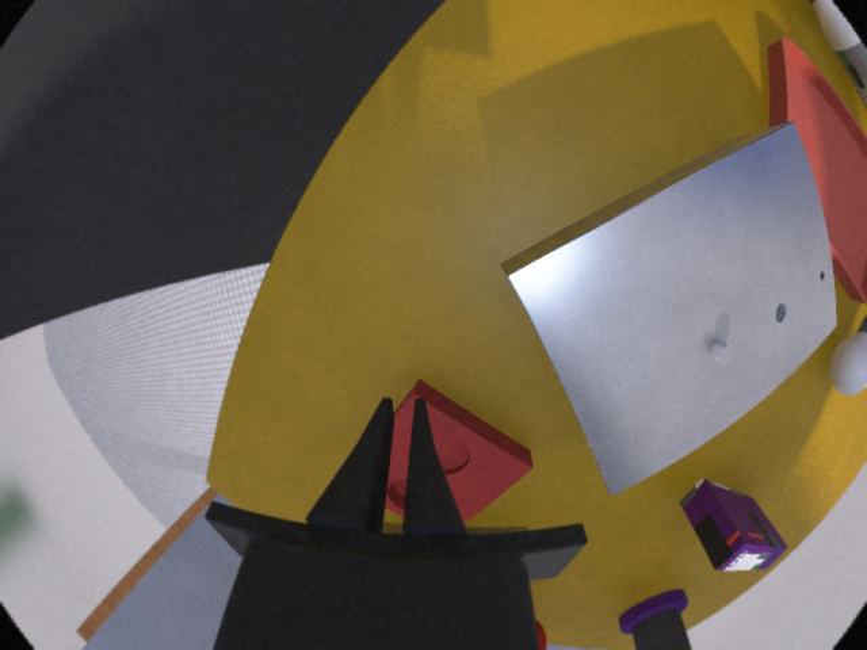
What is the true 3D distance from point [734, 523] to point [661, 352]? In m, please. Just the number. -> 0.158
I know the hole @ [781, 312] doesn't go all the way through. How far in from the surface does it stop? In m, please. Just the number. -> 0.005
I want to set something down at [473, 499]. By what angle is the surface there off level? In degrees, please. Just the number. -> 0
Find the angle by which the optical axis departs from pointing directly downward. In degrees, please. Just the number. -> 18
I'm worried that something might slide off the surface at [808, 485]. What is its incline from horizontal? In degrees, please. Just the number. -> 0
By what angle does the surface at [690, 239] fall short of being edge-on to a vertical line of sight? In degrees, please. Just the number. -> 90
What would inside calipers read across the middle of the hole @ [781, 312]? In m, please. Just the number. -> 0.009
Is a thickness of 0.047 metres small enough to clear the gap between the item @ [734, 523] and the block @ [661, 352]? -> Yes.
